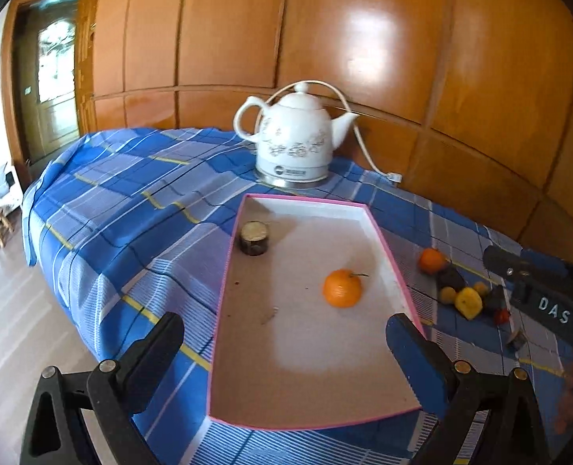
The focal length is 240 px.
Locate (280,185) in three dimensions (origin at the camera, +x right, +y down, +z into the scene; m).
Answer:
(-0.012, -0.090, 0.456)

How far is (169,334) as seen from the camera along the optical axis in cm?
8.5

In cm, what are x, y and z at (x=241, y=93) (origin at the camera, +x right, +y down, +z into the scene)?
(-12.9, -40.3, 60.8)

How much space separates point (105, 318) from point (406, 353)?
26.5 centimetres

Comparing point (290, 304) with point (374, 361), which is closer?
point (374, 361)

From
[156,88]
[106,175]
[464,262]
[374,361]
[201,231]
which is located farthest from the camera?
[156,88]

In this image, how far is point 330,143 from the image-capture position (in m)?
0.433

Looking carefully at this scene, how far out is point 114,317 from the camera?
0.198 m

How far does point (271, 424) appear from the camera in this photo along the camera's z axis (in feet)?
0.474

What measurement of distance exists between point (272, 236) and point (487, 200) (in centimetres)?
55.5

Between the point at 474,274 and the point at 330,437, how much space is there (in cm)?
35.8

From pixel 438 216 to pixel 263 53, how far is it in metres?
0.590

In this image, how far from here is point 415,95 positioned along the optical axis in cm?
43.0

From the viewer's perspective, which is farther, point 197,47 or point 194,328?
point 197,47

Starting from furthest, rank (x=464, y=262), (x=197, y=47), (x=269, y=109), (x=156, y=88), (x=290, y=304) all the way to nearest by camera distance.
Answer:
1. (x=156, y=88)
2. (x=197, y=47)
3. (x=269, y=109)
4. (x=464, y=262)
5. (x=290, y=304)

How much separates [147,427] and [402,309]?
276 mm

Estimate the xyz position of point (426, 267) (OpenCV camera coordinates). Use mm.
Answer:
(199, 48, 300)

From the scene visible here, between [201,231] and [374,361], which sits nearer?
[374,361]

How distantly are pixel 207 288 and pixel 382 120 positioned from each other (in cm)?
51.7

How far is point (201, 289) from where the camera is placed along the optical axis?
236mm

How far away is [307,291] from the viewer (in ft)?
0.851

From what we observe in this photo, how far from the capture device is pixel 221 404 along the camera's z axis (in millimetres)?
149

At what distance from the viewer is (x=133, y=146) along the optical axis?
601mm
